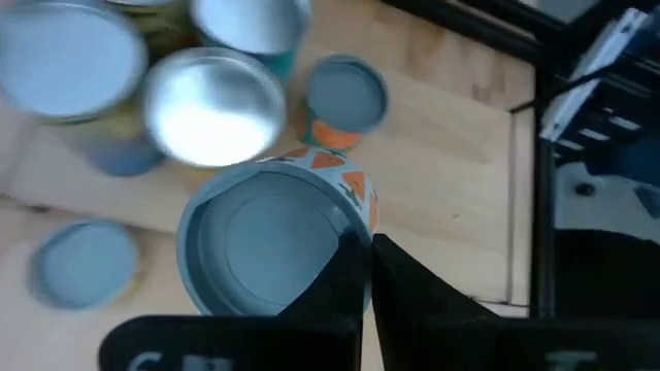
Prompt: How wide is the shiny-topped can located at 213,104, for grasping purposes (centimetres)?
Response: 7.0 cm

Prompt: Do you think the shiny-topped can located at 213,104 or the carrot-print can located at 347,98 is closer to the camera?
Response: the shiny-topped can

